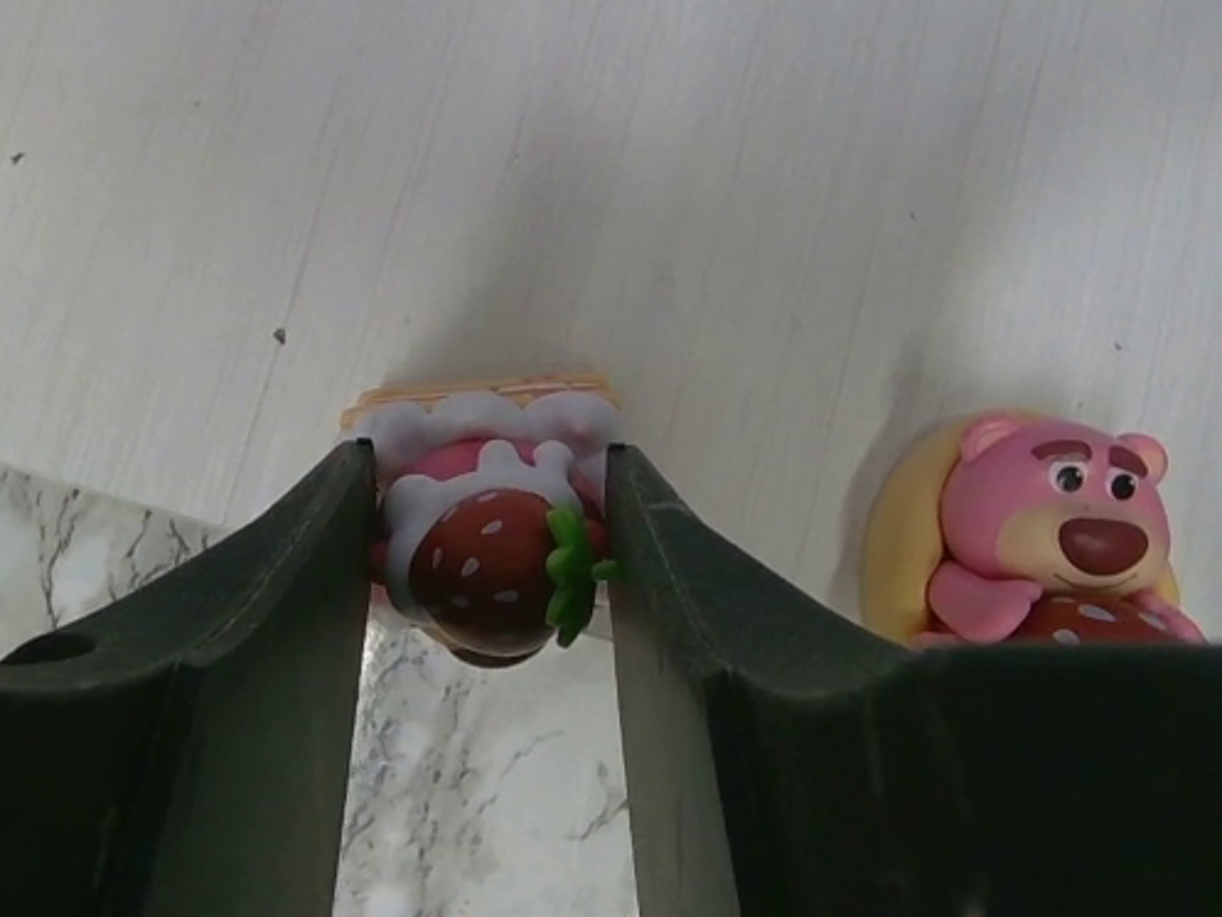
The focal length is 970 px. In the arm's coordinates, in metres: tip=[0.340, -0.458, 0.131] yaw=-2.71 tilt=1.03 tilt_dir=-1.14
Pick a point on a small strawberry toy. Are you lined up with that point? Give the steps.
Small strawberry toy: pixel (483, 554)
Where the gripper would land if it went straight down: (494, 459)
Gap right in the picture ≈ 0.000 m
Gap up in the picture ≈ -0.013 m
Picture right, in the arm's axes = (cos(yaw), sin(yaw)) = (cos(-2.71), sin(-2.71)) = (-0.908, -0.418)
Picture up, in the arm's axes = (-sin(yaw), cos(yaw)) = (0.418, -0.908)
Move = gap right · picture right + gap up · picture up = 0.000 · (-0.908, -0.418) + (-0.013) · (0.418, -0.908) = (-0.005, 0.012) m
Target = tip + move = (0.340, -0.458) + (-0.005, 0.012) = (0.335, -0.446) m
Length of the move = √((-0.005)² + 0.012²) = 0.013 m
Lined up (within 0.02 m)? 0.013 < 0.02, so yes
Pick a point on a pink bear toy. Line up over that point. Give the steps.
Pink bear toy: pixel (1048, 537)
Where the gripper would land if it went straight down: (494, 459)
Gap right in the picture ≈ 0.090 m
Gap up in the picture ≈ -0.012 m
Picture right, in the arm's axes = (cos(yaw), sin(yaw)) = (cos(-2.71), sin(-2.71)) = (-0.908, -0.418)
Picture up, in the arm's axes = (-sin(yaw), cos(yaw)) = (0.418, -0.908)
Move = gap right · picture right + gap up · picture up = 0.090 · (-0.908, -0.418) + (-0.012) · (0.418, -0.908) = (-0.087, -0.027) m
Target = tip + move = (0.340, -0.458) + (-0.087, -0.027) = (0.253, -0.485) m
Length of the move = √((-0.087)² + (-0.027)²) = 0.091 m
Lined up to begin with (within 0.02 m)? 0.091 ≥ 0.02, so no
